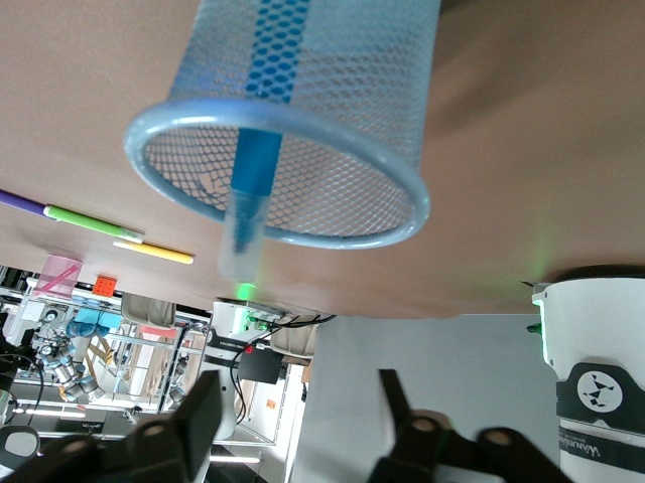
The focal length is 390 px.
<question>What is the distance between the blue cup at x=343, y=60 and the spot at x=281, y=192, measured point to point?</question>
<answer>That's roughly 7 cm.</answer>
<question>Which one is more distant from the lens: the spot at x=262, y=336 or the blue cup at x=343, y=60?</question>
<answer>My answer is the spot at x=262, y=336.</answer>
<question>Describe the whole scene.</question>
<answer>The view is upside down, with a brown tabletop filling the upper part and a blue mesh cup with a blue marker inside it close to the camera. Purple, green and yellow markers lie in a line on the left, near a pink item and a small orange one. Dark gripper fingers show at the bottom edge, and white robotic equipment, cables and metal frames are visible behind the table.</answer>
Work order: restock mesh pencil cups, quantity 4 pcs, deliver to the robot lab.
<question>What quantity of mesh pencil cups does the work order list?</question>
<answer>4 pcs</answer>
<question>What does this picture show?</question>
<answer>An upside-down view of a brown tabletop with a blue mesh cup holding a blue marker, more markers lying nearby, and robotic equipment in the background.</answer>
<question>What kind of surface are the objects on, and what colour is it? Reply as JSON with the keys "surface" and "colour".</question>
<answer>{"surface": "tabletop", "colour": "brown"}</answer>
